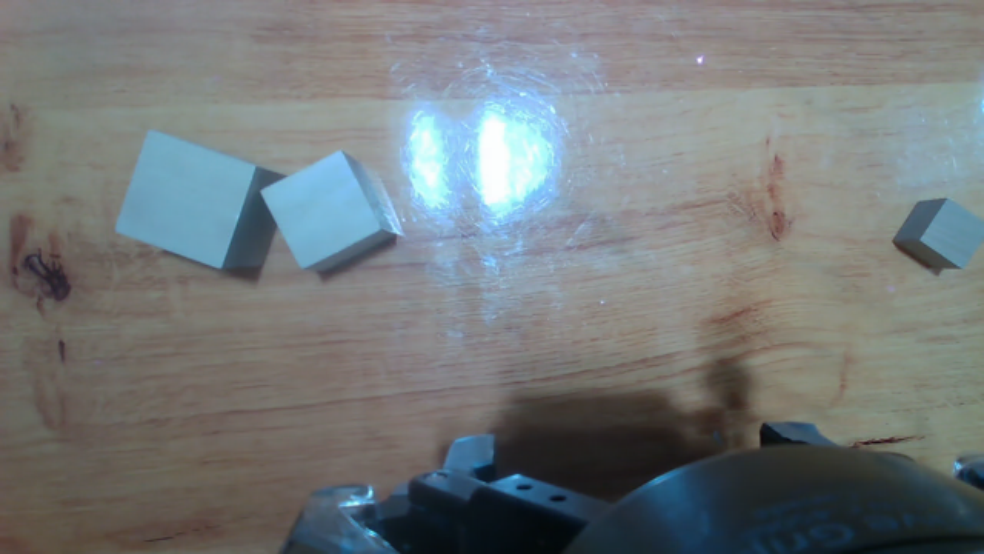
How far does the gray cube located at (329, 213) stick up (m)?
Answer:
0.048
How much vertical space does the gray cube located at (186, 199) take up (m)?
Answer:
0.060
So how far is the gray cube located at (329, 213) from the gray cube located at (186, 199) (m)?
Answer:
0.073
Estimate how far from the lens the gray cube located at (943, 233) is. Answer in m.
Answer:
0.396
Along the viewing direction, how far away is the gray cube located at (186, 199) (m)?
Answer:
0.369
